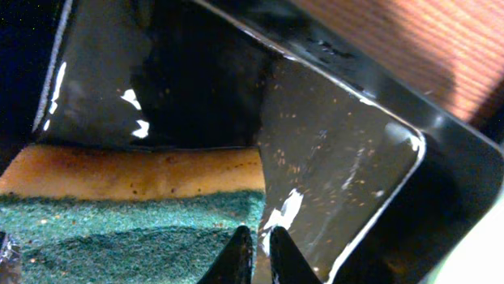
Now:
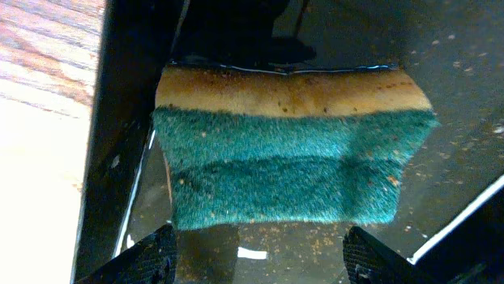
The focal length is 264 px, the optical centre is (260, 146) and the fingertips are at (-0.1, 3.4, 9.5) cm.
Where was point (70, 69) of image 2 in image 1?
out of view
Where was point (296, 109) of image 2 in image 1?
[147, 190]
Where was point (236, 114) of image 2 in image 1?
[80, 200]
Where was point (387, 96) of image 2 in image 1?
[231, 177]
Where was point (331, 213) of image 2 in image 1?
[190, 279]
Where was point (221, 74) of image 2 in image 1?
[82, 154]
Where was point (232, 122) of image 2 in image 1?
[74, 208]
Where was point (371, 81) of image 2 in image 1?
[224, 160]
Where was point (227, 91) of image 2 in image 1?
[81, 174]
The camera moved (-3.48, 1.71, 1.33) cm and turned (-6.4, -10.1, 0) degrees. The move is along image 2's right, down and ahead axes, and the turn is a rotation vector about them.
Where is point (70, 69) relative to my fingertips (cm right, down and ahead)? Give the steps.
Match in image 1: out of view, so can't triangulate
Estimated depth ≈ 9.7 cm
Right of the camera = (x - centre x) * depth / focal length = (70 - 260) * 9.7 / 264 = -7.0 cm
Down from the camera = (y - centre y) * depth / focal length = (69 - 146) * 9.7 / 264 = -2.8 cm
From the fingertips = (right, down, depth) - fingertips = (-7.0, -2.8, 9.7) - (-0.1, 3.4, 9.5) = (-6.9, -6.2, 0.2) cm
Is that point where the fingertips would close? no
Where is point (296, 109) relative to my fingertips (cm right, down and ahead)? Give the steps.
Match in image 1: (147, 190)
Lens distortion: small
Corrected for the turn = (147, 190) rotated by (6.4, 10.1, 0) degrees = (200, 158)
Shift in x = 200 - 296 = -96 px
Pixels from centre = 200 - 260 = -60 px
Depth = (focal length * move right - pixels from centre * move ahead) / shift = (264 * (-3.48) - (-60) * 1.33) / (-96) = (-918.72 - (-79.8)) / (-96) = -838.92 / (-96) = 8.7 cm
Right of the camera = (x - centre x) * depth / focal length = (296 - 260) * 8.7 / 264 = 1.2 cm
Down from the camera = (y - centre y) * depth / focal length = (109 - 146) * 8.7 / 264 = -1.2 cm
From the fingertips = (right, down, depth) - fingertips = (1.2, -1.2, 8.7) - (-0.1, 3.4, 9.5) = (1.3, -4.6, -0.8) cm
Is that point where the fingertips would close? no
